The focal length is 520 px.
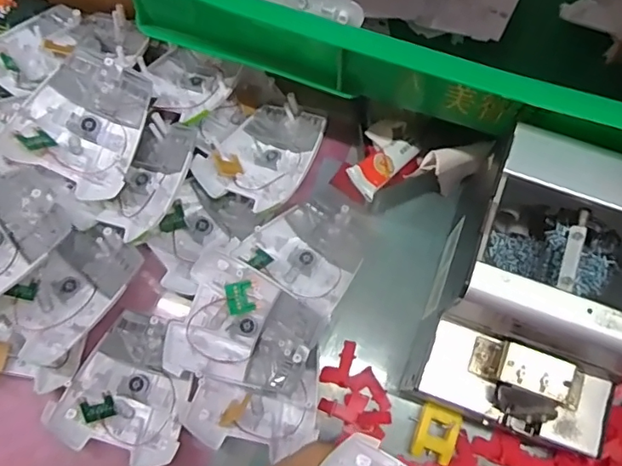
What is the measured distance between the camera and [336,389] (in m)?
0.424

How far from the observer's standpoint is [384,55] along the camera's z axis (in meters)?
0.336

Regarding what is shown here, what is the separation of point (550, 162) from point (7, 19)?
0.531 m

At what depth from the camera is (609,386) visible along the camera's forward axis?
1.116ft

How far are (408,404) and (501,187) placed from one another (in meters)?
0.200

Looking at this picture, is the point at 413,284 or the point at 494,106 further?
the point at 413,284

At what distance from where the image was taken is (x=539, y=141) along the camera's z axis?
1.060 ft

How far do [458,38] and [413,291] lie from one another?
0.204 meters

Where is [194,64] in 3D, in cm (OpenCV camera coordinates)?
(-10.7, -15.6, 48.9)

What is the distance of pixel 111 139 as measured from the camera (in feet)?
1.436

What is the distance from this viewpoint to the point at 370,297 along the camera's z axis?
0.444 metres

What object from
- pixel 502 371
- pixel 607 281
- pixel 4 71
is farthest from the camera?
pixel 4 71

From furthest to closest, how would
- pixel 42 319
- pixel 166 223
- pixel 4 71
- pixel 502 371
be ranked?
pixel 4 71 > pixel 166 223 > pixel 42 319 > pixel 502 371

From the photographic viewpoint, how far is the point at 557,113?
33.1 cm

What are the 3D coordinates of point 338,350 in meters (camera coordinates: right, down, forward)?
(0.023, 0.097, 0.432)

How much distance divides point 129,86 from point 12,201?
0.413ft

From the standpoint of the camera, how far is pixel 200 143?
0.454m

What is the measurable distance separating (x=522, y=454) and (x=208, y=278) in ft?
0.911

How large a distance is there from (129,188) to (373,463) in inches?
11.09

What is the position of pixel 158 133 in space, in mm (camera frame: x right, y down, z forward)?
(-129, -84, 451)

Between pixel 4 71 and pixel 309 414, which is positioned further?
pixel 4 71

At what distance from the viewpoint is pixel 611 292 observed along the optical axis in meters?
0.374

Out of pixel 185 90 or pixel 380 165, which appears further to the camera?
pixel 185 90
